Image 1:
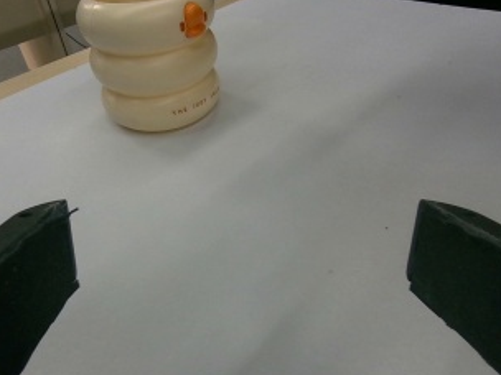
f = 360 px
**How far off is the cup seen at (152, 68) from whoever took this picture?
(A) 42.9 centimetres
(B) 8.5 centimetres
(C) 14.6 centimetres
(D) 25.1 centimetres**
D

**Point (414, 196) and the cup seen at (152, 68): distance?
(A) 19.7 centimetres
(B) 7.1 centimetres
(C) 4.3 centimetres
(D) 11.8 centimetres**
A

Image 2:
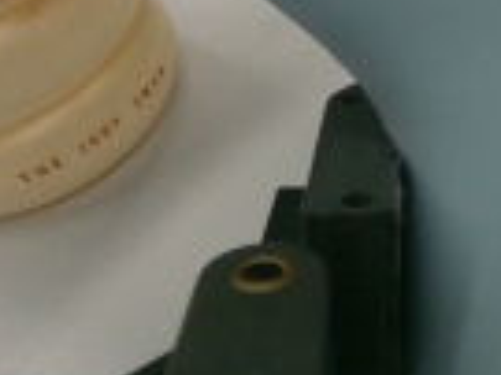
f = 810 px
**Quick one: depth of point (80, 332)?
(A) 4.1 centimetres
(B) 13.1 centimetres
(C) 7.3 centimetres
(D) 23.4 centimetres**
D

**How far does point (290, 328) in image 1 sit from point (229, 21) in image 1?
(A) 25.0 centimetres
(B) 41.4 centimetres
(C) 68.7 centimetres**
B

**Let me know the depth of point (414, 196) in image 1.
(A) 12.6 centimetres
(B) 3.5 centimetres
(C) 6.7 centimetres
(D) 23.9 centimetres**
D

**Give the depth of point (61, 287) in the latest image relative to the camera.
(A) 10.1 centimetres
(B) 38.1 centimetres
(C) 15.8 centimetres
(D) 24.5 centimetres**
D

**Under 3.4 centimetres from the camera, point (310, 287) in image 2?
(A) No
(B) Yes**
A

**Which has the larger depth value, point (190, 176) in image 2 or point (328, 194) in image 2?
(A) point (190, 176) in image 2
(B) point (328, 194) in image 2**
A

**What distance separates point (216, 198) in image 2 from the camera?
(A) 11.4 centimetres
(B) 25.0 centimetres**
B

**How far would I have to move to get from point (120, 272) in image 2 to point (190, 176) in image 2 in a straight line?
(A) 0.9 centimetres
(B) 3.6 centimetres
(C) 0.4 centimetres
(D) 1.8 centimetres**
B

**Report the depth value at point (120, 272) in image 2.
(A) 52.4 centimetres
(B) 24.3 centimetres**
B

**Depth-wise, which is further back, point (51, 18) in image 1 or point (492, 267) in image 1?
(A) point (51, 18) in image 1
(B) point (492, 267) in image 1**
A

